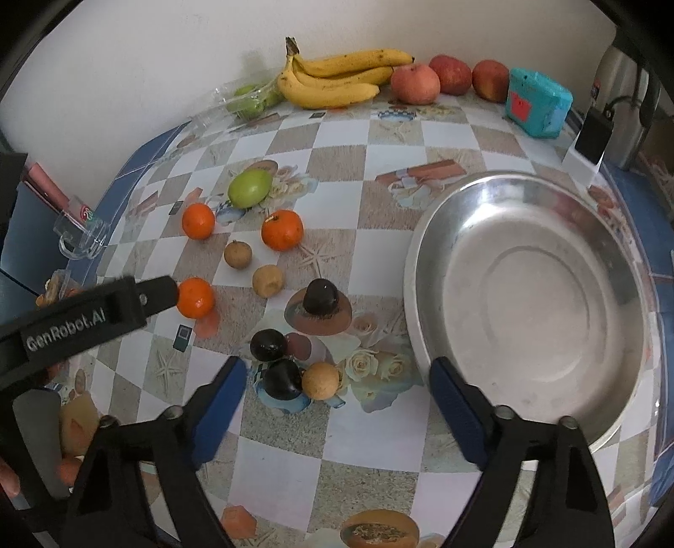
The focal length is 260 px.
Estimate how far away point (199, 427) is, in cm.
6.3
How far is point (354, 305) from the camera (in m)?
0.194
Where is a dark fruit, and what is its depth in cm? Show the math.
Location: (268, 343)
Edge pixels: (265, 329), (271, 361)
Apparent size = sqrt((271 - 265)^2 + (361 - 329)^2) = 33 px
Actual size: about 2.3 cm
Distance from the camera = focal length * actual size / apparent size = 260 * 2.3 / 33 = 18.1 cm
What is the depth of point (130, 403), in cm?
19.6
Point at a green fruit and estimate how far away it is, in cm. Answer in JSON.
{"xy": [251, 185], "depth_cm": 23.8}
